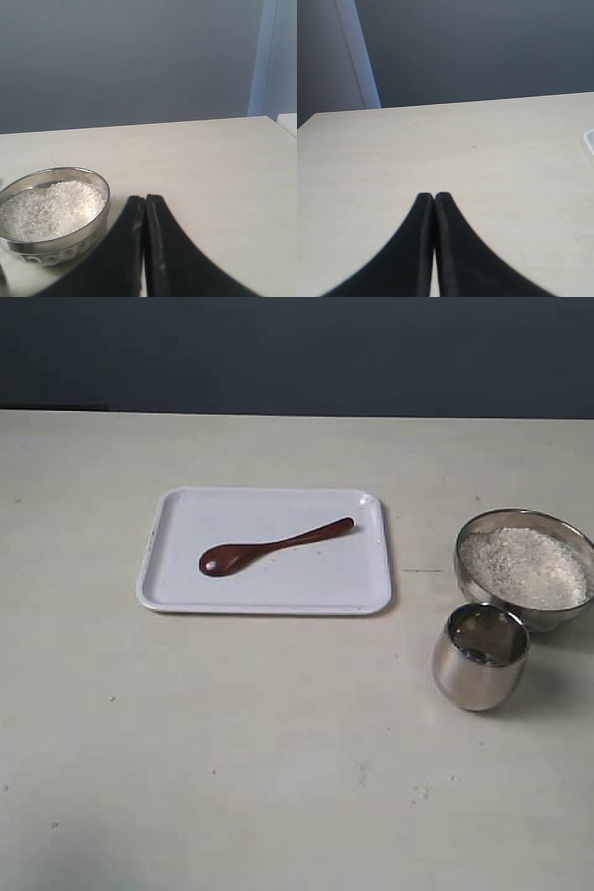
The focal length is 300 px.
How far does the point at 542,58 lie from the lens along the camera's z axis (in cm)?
89.8

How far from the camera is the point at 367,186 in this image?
0.47 meters

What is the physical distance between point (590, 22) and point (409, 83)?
1.767 ft

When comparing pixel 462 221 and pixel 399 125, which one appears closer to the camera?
pixel 462 221

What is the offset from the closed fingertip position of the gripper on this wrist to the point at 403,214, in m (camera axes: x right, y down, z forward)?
(-0.053, 0.063, 0.295)

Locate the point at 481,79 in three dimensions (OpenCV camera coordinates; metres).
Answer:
(0.112, -0.215, 0.957)

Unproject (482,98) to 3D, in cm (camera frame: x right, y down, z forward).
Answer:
(12.0, -16.3, 99.7)

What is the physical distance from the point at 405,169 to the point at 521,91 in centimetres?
59.5

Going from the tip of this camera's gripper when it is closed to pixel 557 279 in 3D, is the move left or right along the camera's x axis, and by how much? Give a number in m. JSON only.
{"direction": "right", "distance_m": 0.112}

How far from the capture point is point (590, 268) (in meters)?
0.32

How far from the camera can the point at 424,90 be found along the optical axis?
0.99 meters

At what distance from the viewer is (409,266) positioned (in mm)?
70

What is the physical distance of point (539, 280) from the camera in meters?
0.32

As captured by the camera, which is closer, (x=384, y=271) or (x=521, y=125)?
(x=384, y=271)

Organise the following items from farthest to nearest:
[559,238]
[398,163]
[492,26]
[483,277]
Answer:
[492,26] > [398,163] > [559,238] > [483,277]

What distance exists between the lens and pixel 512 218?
0.38 m

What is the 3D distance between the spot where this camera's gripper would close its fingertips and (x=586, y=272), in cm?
25.8

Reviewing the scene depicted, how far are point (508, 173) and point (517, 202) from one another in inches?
2.48

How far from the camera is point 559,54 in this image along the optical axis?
34.97 inches

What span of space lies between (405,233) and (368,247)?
1.020 feet

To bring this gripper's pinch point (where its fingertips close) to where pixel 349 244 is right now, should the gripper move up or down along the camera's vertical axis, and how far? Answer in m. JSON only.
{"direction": "down", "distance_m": 0.091}

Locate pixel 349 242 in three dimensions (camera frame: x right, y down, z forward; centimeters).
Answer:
(-11.9, 11.7, 38.0)

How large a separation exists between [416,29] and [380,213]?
0.64 meters

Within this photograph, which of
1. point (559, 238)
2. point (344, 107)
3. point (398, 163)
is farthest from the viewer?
point (344, 107)

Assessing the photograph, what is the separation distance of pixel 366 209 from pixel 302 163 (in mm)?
212

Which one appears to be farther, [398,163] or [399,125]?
[399,125]

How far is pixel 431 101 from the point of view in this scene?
3.335 feet
